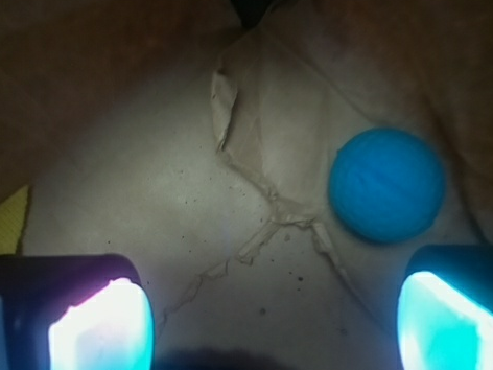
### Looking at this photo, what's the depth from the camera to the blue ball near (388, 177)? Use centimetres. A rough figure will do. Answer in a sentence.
The distance from the camera to the blue ball near (388, 177) is 12 cm.

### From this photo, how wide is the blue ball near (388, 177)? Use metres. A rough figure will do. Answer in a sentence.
The width across the blue ball near (388, 177) works out to 0.04 m.

